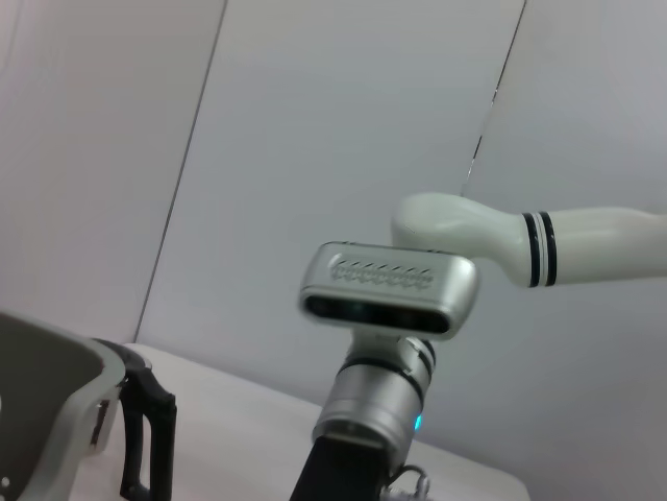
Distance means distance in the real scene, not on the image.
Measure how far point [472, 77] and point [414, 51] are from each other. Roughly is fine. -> 85 mm
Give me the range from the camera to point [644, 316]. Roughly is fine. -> Maybe 857 mm.
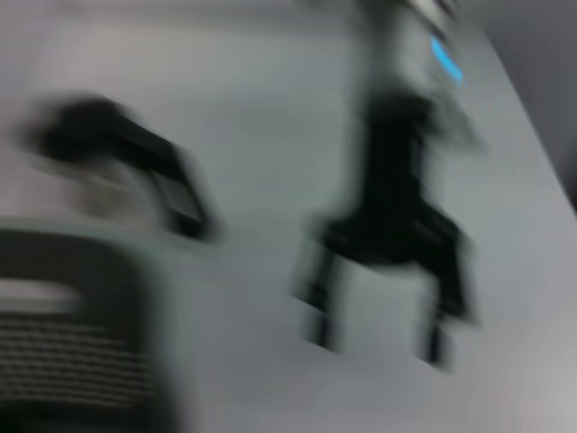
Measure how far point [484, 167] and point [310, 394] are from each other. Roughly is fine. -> 370 mm
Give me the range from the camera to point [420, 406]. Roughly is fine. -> Maybe 434 mm.
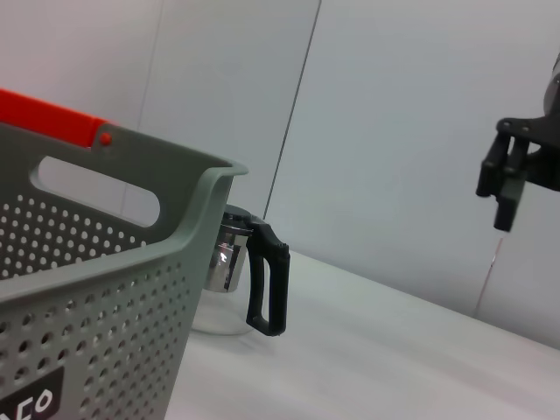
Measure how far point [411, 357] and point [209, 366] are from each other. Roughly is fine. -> 259 mm
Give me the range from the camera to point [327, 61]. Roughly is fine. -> Maybe 906 mm.
